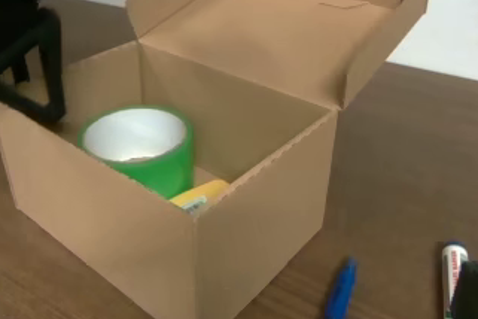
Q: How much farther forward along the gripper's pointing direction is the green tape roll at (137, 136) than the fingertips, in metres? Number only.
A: 0.260
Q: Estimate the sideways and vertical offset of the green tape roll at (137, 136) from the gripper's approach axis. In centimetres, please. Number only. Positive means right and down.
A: (-7.0, 10.9)
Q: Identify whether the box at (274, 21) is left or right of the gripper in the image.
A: right
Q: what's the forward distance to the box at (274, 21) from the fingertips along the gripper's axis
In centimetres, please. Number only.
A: 31.5
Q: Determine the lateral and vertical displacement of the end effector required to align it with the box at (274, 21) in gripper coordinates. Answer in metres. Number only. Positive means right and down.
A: (0.038, 0.033)
